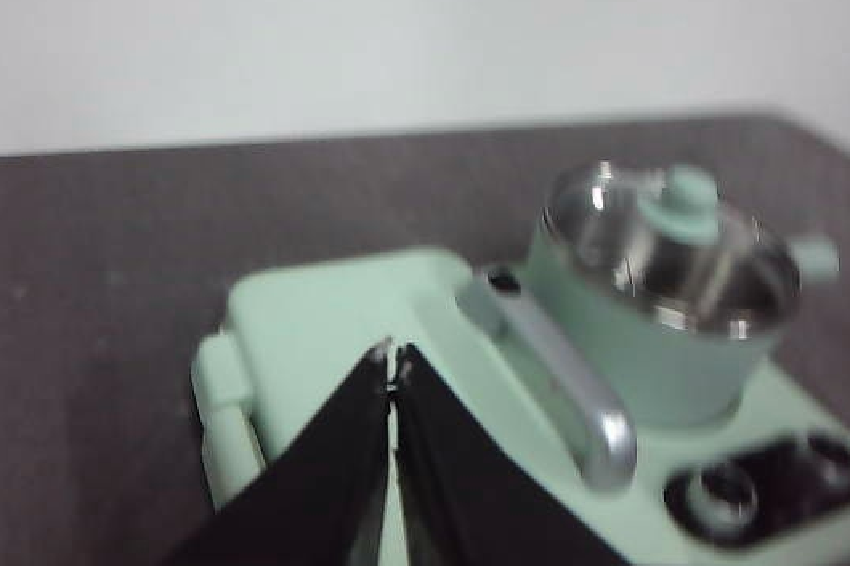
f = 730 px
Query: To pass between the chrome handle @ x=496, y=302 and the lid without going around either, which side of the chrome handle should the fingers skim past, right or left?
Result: Right
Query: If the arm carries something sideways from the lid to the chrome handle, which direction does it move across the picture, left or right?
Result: Left
